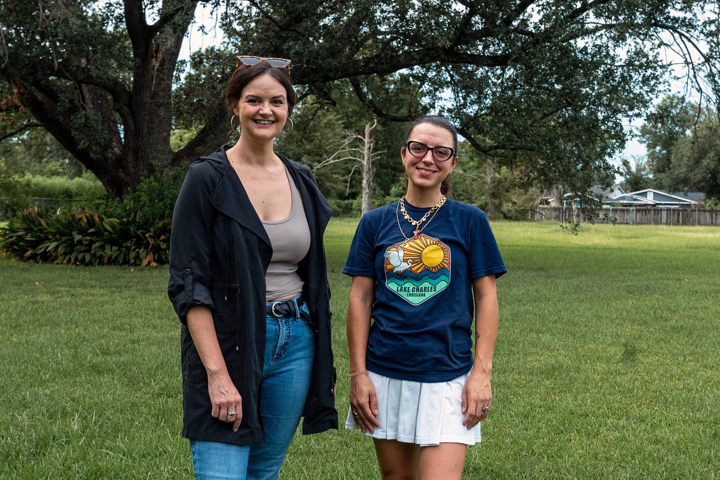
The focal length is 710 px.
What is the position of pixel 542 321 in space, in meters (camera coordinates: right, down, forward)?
(2.29, 1.02, 8.87)

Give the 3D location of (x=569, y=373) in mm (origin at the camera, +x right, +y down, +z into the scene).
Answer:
(1845, 1176, 6234)

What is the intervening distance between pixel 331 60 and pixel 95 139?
17.2 feet

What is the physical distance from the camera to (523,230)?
35750mm

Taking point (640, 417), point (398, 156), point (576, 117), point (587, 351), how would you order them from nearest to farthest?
1. point (640, 417)
2. point (587, 351)
3. point (576, 117)
4. point (398, 156)

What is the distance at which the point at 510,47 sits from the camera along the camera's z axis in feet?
43.6

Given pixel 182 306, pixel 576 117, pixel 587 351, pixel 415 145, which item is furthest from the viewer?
pixel 576 117

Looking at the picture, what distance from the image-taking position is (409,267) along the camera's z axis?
252 cm

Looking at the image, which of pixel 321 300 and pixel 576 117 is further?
pixel 576 117

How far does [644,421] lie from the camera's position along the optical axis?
494 cm

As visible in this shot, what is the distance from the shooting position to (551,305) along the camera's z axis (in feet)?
33.6

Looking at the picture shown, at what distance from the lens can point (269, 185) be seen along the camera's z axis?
7.89 feet

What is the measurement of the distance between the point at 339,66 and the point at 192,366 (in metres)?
12.8

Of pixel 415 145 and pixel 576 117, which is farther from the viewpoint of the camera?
pixel 576 117

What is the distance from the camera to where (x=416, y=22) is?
13891mm

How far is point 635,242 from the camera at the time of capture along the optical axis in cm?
2612

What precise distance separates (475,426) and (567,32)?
456 inches

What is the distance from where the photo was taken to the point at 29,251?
1555 cm

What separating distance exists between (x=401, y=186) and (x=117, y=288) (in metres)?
42.0

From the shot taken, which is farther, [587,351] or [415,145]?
[587,351]

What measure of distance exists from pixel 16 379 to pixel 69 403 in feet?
3.14

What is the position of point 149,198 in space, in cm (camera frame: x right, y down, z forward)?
(-449, -88, 1507)

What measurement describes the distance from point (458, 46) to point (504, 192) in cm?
3562
